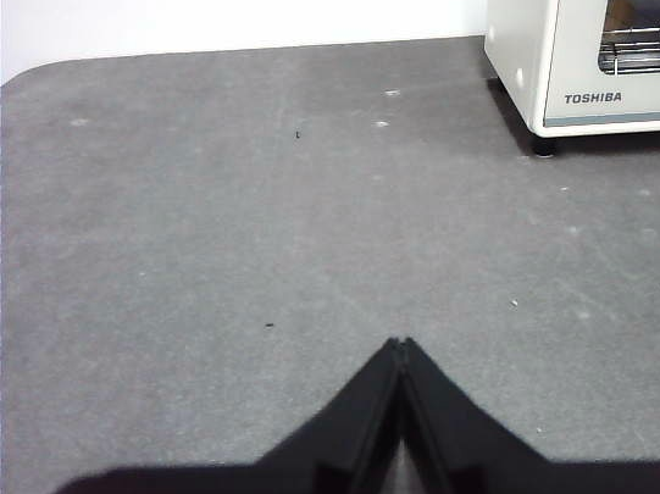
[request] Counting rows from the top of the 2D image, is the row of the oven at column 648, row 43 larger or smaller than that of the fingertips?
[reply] smaller
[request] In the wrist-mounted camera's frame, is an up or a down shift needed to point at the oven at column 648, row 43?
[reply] up
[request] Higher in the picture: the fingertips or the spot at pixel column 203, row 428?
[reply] the fingertips
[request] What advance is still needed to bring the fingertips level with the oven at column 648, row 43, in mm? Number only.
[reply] 294
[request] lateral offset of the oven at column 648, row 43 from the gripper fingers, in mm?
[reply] 166 to the right
